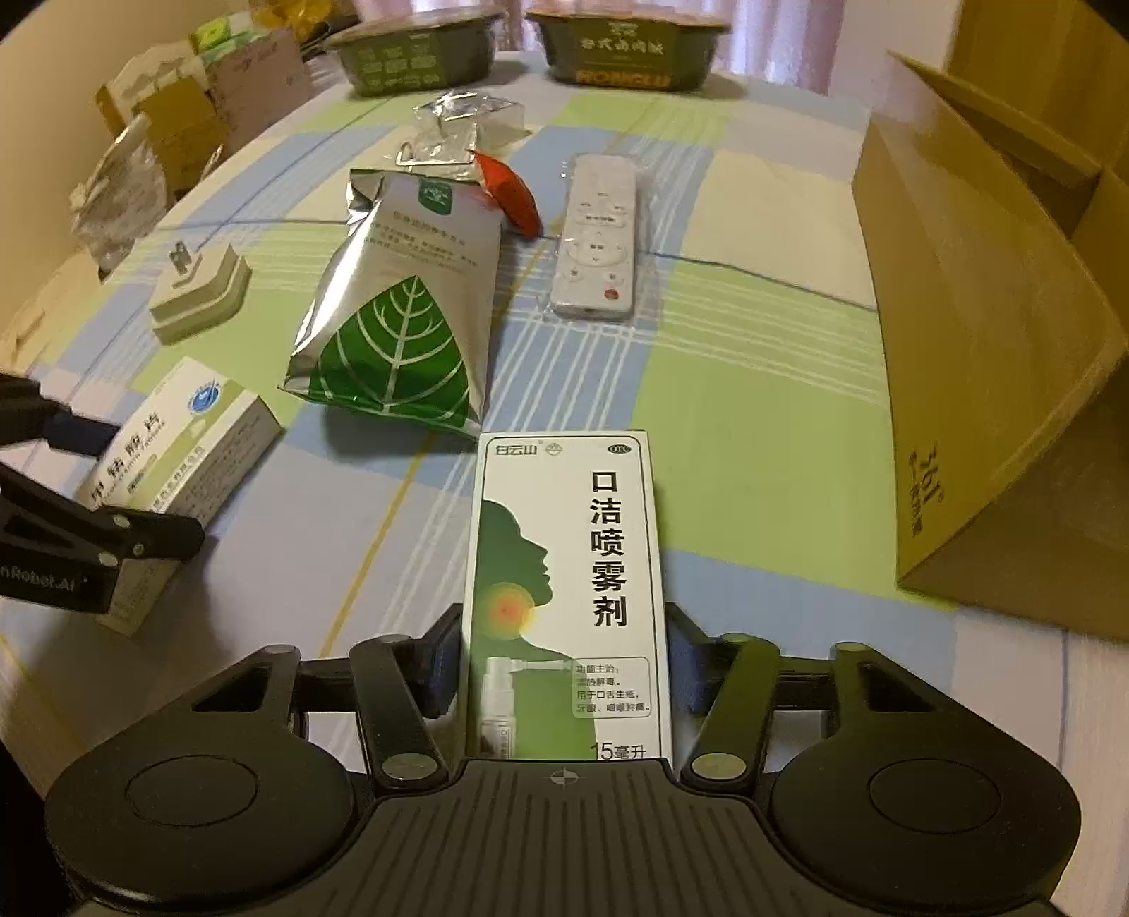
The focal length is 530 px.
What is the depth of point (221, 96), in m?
0.707
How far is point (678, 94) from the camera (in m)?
0.417
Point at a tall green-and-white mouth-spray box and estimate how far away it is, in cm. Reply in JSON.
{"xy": [564, 600], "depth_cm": 12.9}
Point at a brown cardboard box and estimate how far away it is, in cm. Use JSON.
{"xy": [988, 394], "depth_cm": 12.1}
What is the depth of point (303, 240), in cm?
29.8
